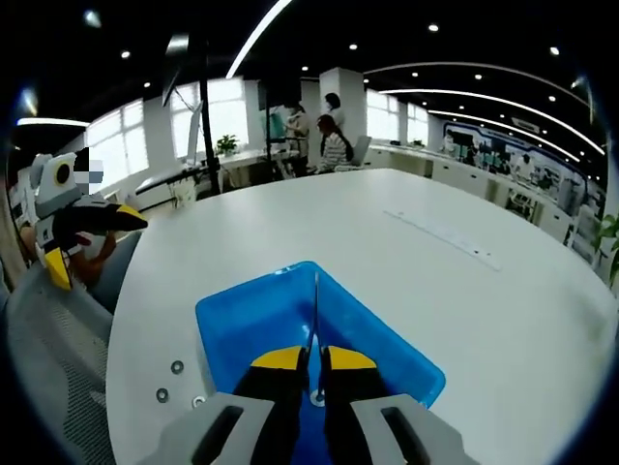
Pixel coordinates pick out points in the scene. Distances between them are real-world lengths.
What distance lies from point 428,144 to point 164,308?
750.2cm

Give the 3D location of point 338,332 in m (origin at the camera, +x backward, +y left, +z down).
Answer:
(-0.178, -0.024, 0.079)

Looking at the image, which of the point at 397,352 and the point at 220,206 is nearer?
the point at 397,352

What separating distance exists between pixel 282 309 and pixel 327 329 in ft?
0.166

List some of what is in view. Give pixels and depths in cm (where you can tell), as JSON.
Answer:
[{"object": "tweezers", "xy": [315, 305]}, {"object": "container", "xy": [262, 314], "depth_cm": 19.2}]

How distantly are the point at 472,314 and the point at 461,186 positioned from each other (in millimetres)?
2466

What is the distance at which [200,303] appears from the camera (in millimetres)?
153

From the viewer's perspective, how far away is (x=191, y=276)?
0.267 meters

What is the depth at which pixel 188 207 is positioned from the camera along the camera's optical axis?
0.560 m

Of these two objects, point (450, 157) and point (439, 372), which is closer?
point (439, 372)

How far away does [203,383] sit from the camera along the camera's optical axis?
135mm

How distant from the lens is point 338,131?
1.793m

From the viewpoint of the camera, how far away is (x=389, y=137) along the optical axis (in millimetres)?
4949

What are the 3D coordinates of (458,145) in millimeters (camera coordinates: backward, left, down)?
(-3758, -3803, -2652)

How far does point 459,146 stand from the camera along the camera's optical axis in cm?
373.7

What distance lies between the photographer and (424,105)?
455.8cm

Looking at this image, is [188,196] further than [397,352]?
Yes

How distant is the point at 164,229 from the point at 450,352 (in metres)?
0.610
